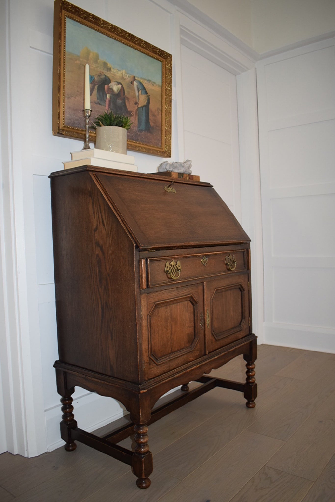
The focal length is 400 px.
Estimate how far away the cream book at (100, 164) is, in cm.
172.9
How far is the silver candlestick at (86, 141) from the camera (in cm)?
179.0
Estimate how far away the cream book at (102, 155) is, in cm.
173.8
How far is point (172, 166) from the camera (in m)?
2.117
